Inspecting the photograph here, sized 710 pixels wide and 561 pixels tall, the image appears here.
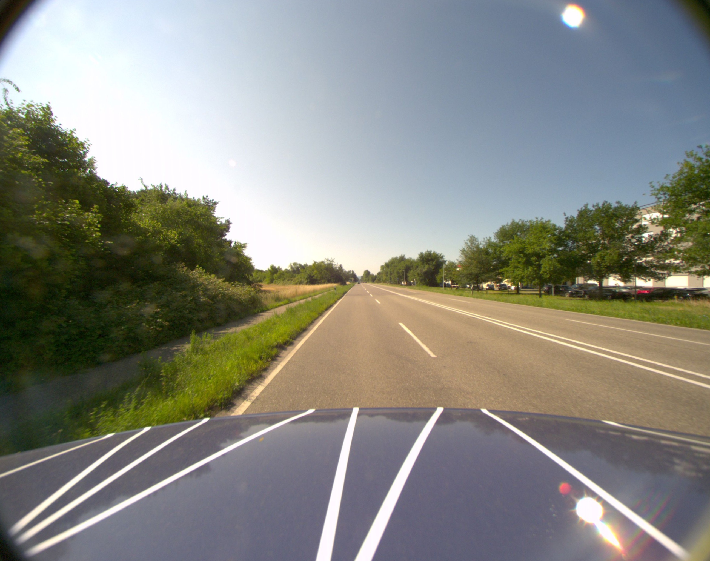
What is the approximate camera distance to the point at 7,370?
15.4 ft

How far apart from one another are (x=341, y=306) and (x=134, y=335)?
11112 millimetres

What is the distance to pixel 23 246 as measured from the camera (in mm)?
4517

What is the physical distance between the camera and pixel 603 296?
2783 cm

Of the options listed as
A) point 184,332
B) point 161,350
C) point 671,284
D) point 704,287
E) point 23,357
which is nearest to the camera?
point 23,357

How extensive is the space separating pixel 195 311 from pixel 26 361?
4.38 m

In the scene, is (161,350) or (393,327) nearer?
(161,350)

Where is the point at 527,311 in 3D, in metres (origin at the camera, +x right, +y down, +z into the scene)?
(9.65, 1.60, 14.09)

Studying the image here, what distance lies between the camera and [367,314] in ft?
41.6

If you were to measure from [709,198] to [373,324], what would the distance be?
65.5 feet

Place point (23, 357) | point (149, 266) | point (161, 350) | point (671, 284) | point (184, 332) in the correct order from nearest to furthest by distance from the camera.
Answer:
point (23, 357) → point (161, 350) → point (184, 332) → point (149, 266) → point (671, 284)

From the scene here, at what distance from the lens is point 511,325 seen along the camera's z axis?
9.05 m

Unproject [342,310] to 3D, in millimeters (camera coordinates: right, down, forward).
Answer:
(-787, 1529, 14081)

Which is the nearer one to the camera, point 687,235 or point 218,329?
point 218,329

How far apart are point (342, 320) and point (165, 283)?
7.98m

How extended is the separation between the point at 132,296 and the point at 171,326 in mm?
2400

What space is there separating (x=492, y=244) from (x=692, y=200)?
30039 millimetres

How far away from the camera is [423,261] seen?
71.6 metres

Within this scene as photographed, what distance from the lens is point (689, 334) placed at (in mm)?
8265

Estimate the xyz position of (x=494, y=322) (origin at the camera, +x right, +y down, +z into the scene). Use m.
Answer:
(5.25, 1.49, 9.52)

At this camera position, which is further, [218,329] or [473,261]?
[473,261]

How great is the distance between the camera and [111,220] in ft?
36.4

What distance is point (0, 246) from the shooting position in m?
4.49
